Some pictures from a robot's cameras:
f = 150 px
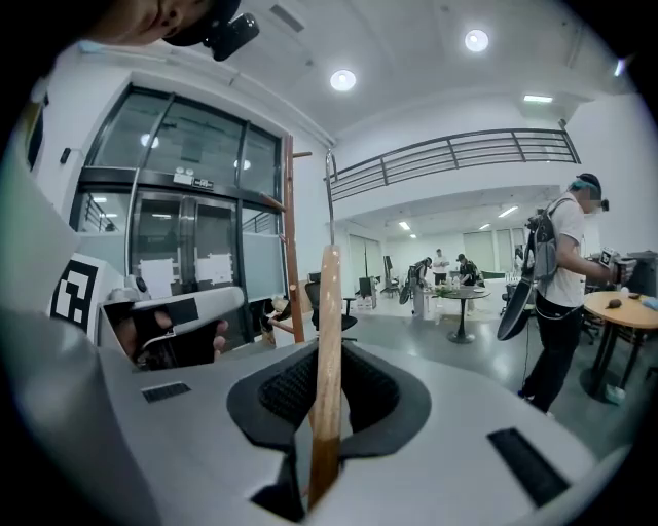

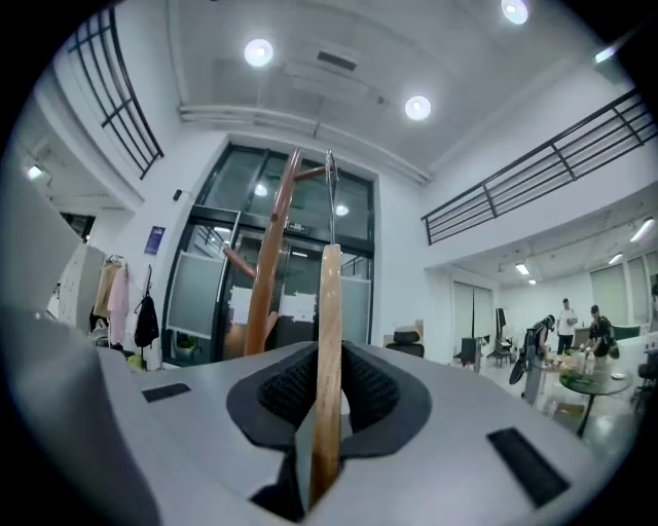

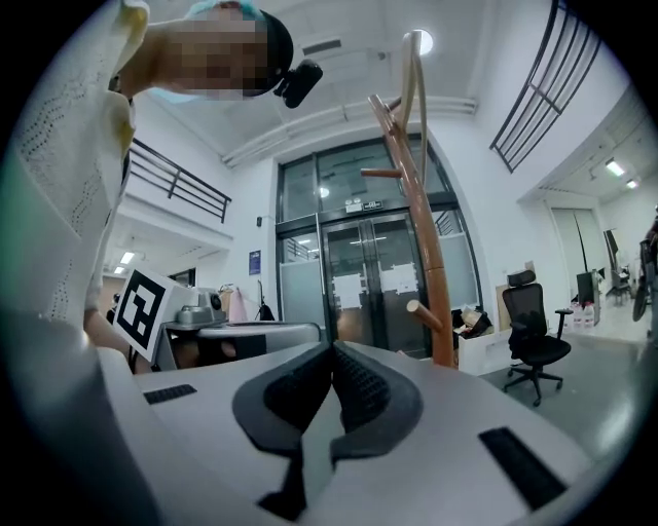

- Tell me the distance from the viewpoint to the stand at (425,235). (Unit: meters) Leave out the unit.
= 0.23
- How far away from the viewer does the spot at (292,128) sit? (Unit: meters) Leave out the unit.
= 2.96
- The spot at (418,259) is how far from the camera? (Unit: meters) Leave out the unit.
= 2.43
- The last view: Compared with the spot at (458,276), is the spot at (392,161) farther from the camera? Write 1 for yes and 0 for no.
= 1
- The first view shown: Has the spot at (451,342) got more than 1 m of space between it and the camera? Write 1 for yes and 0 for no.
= 1
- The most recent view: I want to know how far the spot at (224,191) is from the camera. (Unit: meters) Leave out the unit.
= 3.20
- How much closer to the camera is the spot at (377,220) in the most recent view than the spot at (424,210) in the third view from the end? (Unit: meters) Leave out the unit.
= 0.65
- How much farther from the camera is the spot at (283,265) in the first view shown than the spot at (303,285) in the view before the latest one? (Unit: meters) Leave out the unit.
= 0.64
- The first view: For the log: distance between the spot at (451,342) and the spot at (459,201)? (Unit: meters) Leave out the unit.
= 2.83
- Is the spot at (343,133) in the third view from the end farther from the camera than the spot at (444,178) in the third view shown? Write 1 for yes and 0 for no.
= 1
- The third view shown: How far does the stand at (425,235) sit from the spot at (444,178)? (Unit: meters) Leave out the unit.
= 3.55
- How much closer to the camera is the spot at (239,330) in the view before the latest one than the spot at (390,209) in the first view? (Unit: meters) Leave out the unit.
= 1.16
